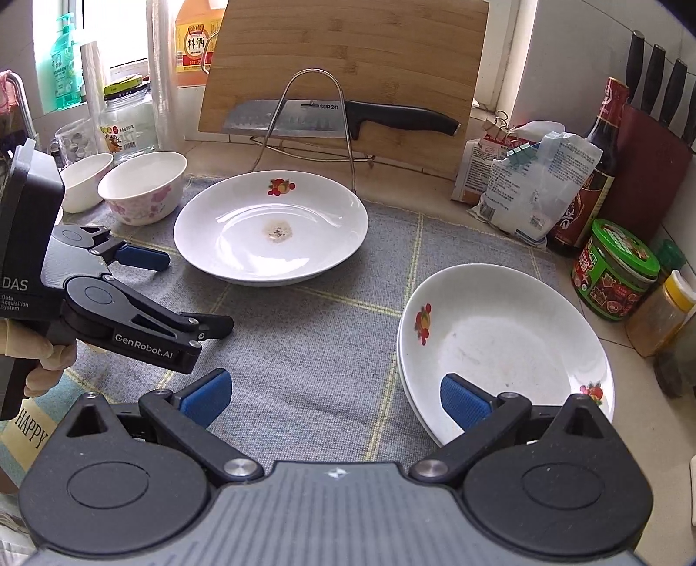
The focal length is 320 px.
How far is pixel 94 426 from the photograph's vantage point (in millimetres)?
67

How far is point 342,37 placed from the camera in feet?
1.000

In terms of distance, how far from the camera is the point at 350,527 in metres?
0.041

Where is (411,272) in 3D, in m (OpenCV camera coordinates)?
(0.070, -0.022, 0.296)

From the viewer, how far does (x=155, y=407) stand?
7.4 cm

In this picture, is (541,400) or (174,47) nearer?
(541,400)

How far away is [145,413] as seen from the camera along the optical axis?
0.073m

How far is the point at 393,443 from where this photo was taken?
7.38 inches

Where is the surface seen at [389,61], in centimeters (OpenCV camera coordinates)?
(6.2, -27.9, 30.7)

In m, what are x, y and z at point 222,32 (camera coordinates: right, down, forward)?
(-0.162, -0.374, 0.324)

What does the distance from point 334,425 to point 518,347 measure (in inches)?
6.64

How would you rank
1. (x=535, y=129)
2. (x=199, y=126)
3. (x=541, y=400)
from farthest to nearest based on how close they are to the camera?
(x=199, y=126), (x=535, y=129), (x=541, y=400)

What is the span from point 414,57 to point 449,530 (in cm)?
41.8

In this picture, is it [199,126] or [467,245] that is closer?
[467,245]

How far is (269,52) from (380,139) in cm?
19.4

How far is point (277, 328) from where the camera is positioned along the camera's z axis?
0.791ft

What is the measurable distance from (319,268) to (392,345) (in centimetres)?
8.1

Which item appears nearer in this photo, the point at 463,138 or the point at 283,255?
the point at 283,255

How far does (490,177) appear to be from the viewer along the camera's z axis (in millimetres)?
341

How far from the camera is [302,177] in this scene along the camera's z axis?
34.8 centimetres

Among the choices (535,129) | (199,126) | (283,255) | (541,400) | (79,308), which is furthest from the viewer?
(199,126)

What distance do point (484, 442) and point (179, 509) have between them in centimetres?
6.3

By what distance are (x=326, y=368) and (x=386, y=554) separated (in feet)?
0.614
